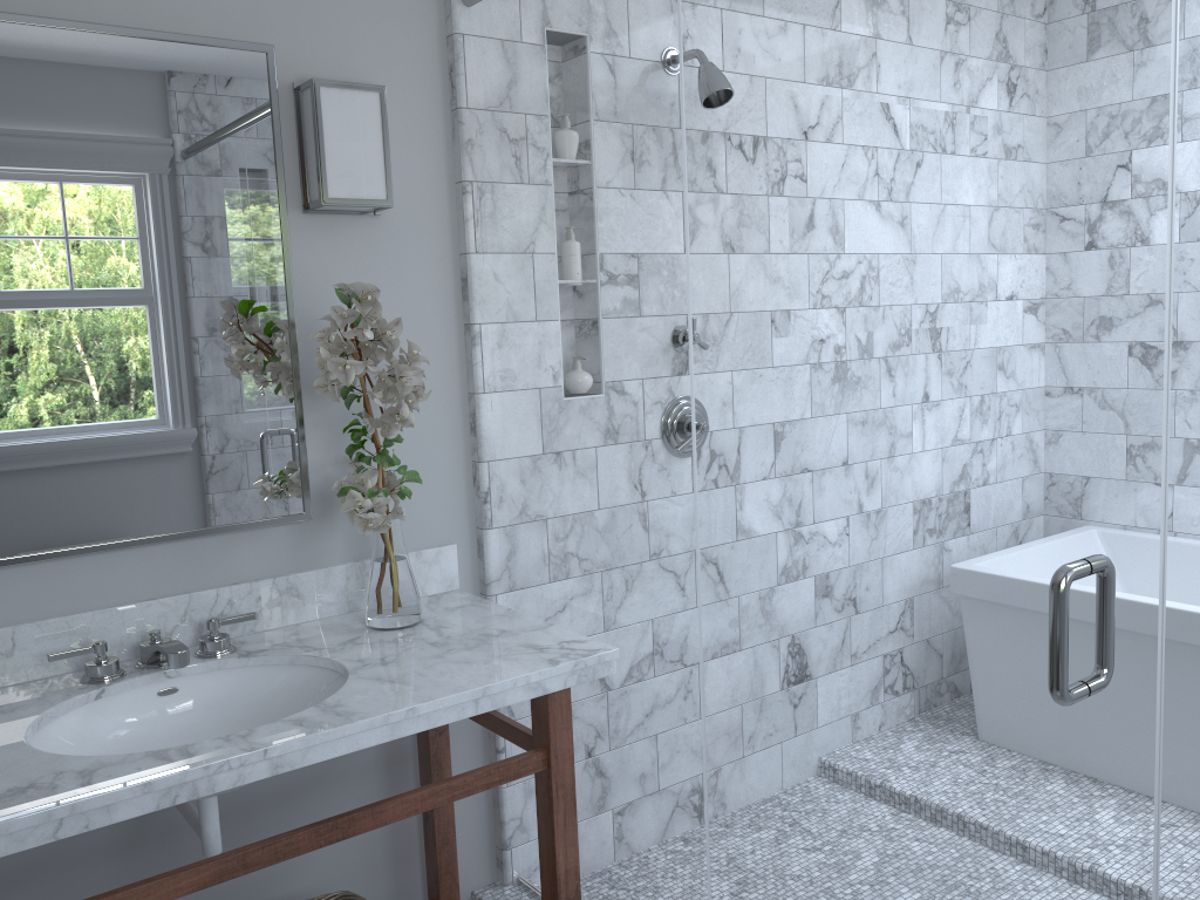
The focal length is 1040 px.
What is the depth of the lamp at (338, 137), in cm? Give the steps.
Edges: (339, 81), (348, 212)
Real size ≈ 27.7 cm
Apparent size = √((348 - 339)² + (212 - 81)²) = 131 px
Depth = focal length · real size / apparent size = 1040 · 27.7 / 131 = 219.9 cm
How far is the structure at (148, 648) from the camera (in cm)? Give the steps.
Edges: (47, 661), (256, 618)
Real size ≈ 40.7 cm
Apparent size = √((256 - 47)² + (661 - 618)²) = 213 px
Depth = focal length · real size / apparent size = 1040 · 40.7 / 213 = 198.7 cm
